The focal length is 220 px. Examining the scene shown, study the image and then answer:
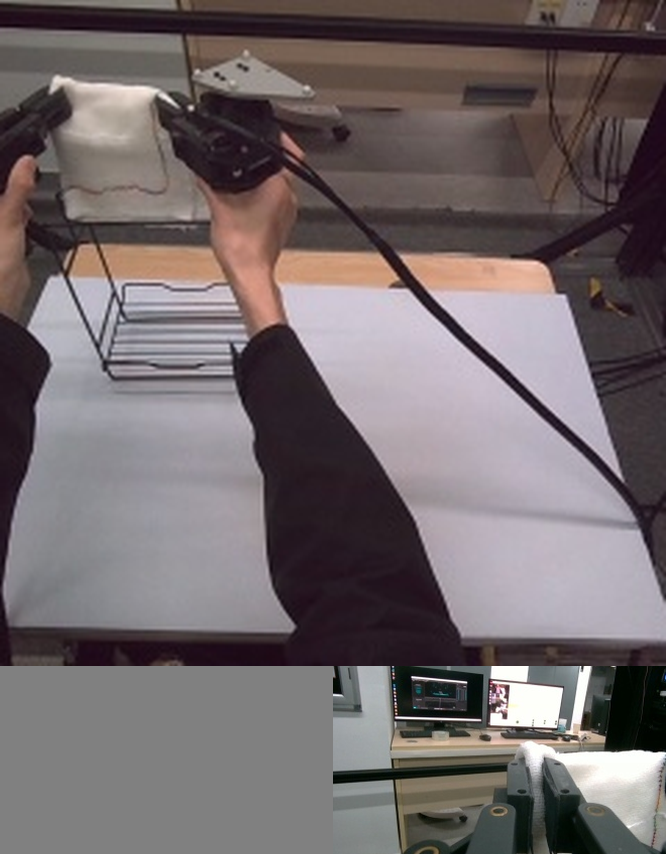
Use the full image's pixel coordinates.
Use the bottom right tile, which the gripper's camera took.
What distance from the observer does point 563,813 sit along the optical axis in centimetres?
7.5

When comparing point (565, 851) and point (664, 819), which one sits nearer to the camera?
point (565, 851)

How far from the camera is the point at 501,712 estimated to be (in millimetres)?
1685

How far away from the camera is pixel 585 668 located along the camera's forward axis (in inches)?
195.30

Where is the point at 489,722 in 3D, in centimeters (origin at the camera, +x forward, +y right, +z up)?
(169.0, -7.1, 28.5)

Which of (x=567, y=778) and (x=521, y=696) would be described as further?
(x=521, y=696)

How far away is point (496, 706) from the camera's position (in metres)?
1.66

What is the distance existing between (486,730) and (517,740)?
32.5 centimetres

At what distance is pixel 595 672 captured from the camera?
5089 millimetres

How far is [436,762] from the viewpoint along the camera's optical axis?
1.24 metres

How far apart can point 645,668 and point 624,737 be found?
0.41 meters

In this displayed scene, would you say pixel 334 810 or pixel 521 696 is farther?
pixel 521 696

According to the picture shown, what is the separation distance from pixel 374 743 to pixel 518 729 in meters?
1.05

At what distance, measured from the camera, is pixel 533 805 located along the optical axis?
0.09m

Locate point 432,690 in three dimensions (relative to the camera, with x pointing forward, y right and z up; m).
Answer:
(1.523, -0.454, 0.473)

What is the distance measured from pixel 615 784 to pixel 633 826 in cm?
2.7

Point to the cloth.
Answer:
(611,790)

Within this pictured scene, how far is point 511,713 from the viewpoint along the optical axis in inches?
67.13
